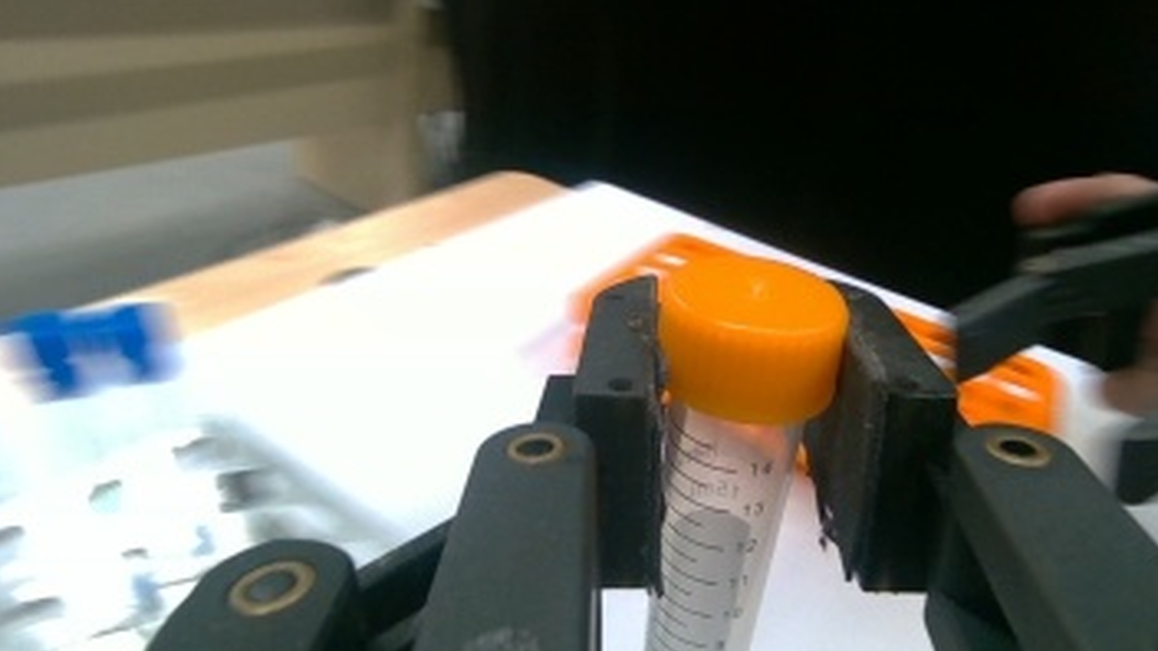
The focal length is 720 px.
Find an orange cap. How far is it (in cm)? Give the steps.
Location: (755, 333)
Endpoints: (661, 322), (841, 360)
Span in pixels = √((841 - 661)² + (360 - 322)²) = 184 px
Physical span ≈ 2.4 cm
Distance = focal length × physical span / span in pixels = 720 × 2.4 / 184 = 9.4 cm
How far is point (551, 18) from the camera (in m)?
1.388
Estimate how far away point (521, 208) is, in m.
0.630
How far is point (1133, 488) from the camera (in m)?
0.169
